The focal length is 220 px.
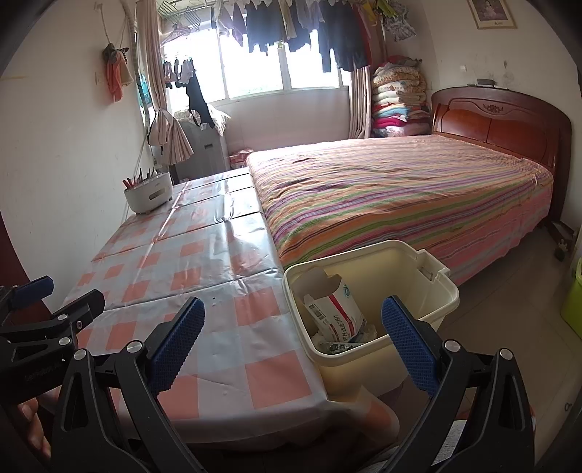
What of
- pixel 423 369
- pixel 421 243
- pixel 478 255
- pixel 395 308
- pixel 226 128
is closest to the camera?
pixel 423 369

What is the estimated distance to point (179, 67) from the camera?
4.330ft

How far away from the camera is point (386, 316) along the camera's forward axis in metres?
0.104

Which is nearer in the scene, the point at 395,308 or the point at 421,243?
the point at 395,308

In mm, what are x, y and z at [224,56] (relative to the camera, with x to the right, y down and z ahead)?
(-832, -2221, 1973)

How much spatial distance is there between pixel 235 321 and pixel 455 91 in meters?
2.642

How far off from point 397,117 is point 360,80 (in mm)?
776

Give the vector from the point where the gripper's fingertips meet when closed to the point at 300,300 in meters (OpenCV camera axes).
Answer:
(0.007, 0.032, 0.111)

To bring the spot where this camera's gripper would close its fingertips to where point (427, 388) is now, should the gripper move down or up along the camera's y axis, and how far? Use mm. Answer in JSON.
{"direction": "down", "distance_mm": 18}

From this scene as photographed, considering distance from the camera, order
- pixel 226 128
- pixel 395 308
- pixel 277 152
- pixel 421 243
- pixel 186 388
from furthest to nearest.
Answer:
pixel 226 128 → pixel 277 152 → pixel 421 243 → pixel 186 388 → pixel 395 308

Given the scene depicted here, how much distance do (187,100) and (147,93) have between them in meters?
0.519

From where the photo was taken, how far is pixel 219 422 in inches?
4.74

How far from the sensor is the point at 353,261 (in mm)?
289

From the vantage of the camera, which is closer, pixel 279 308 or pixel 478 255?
pixel 279 308

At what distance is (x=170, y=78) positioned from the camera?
1342 mm

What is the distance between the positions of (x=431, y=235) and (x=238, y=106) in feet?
8.683

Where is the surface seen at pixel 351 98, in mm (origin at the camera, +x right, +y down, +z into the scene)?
(781, -1840, 2458)

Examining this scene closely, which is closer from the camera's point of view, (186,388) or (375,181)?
(186,388)

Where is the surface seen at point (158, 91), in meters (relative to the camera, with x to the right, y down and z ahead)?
(-1.107, -1.204, 1.294)

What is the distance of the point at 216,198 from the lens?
2.058ft

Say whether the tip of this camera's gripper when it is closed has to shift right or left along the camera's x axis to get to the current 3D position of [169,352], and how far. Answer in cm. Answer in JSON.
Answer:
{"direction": "left", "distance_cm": 4.8}

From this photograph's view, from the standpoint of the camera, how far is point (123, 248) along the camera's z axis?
0.431m

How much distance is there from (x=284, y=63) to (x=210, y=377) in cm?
309.9

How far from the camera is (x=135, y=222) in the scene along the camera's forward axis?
594mm

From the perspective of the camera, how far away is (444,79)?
1.531 m

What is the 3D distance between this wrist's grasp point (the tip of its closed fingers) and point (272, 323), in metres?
0.096

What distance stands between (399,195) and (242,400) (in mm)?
457
